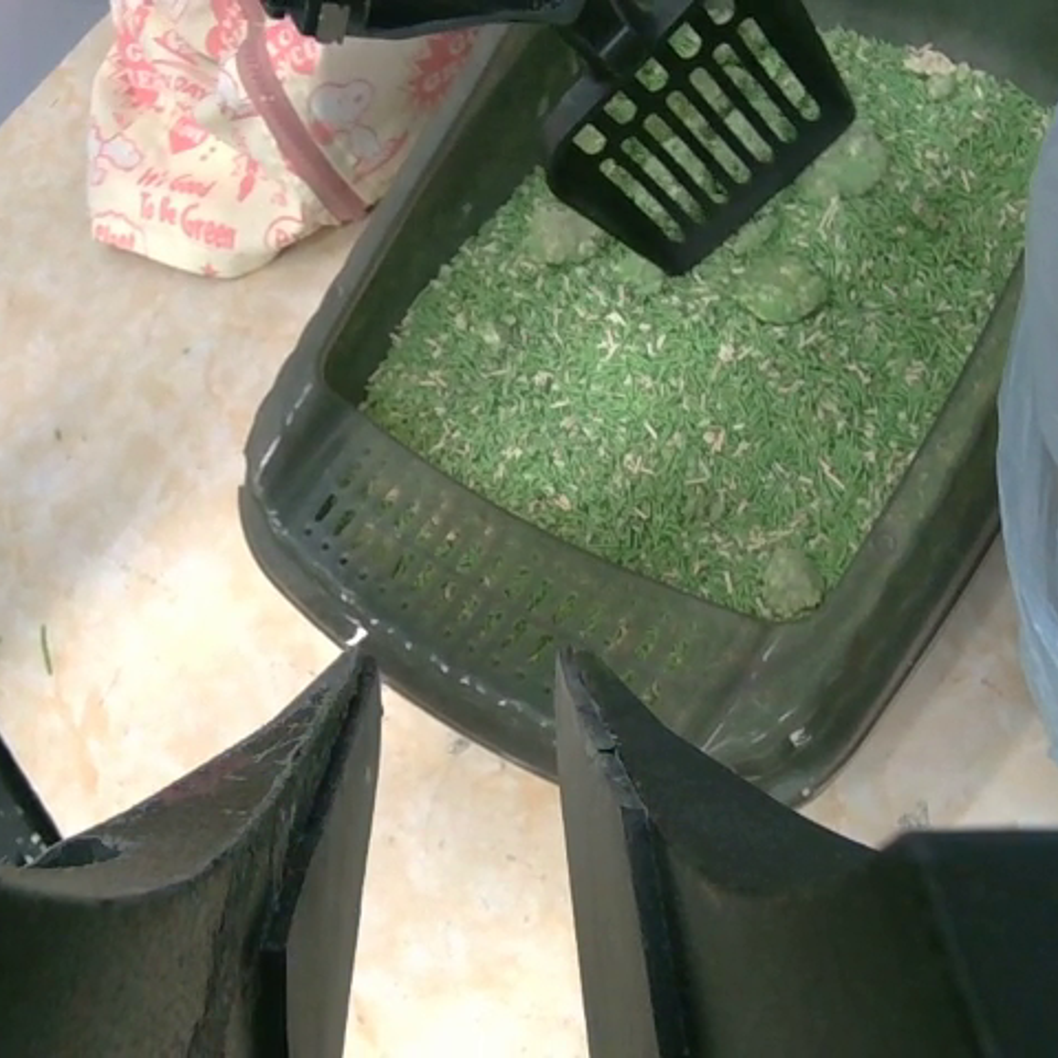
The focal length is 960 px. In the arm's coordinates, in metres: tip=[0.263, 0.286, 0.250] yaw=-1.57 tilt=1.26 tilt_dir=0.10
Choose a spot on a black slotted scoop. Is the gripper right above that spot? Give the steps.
Black slotted scoop: pixel (706, 109)
Where the gripper would land: (662, 809)
Offset right in the picture ≈ 0.044 m
Offset up in the picture ≈ 0.213 m
Picture right, in the arm's axes = (cos(yaw), sin(yaw)) = (cos(-1.57), sin(-1.57)) = (0.001, -1.000)
Picture up, in the arm's axes = (-sin(yaw), cos(yaw)) = (1.000, 0.001)
Move = offset right × picture right + offset up × picture up = 0.044 × (0.001, -1.000) + 0.213 × (1.000, 0.001) = (0.213, -0.044) m
Target = tip + move = (0.263, 0.286) + (0.213, -0.044) = (0.476, 0.242) m
Distance to move = √(0.213² + (-0.044)²) = 0.217 m
Lined up (within 0.02 m)? 0.217 ≥ 0.02, so no
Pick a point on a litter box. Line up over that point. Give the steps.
Litter box: pixel (402, 560)
Where the gripper would land: (662, 809)
Offset right in the picture ≈ -0.079 m
Offset up in the picture ≈ 0.083 m
Picture right, in the arm's axes = (cos(yaw), sin(yaw)) = (cos(-1.57), sin(-1.57)) = (0.001, -1.000)
Picture up, in the arm's axes = (-sin(yaw), cos(yaw)) = (1.000, 0.001)
Move = offset right × picture right + offset up × picture up = -0.079 × (0.001, -1.000) + 0.083 × (1.000, 0.001) = (0.083, 0.079) m
Target = tip + move = (0.263, 0.286) + (0.083, 0.079) = (0.346, 0.365) m
Distance to move = √(0.083² + 0.079²) = 0.115 m
Lined up before the move (within 0.02 m)? 0.115 ≥ 0.02, so no
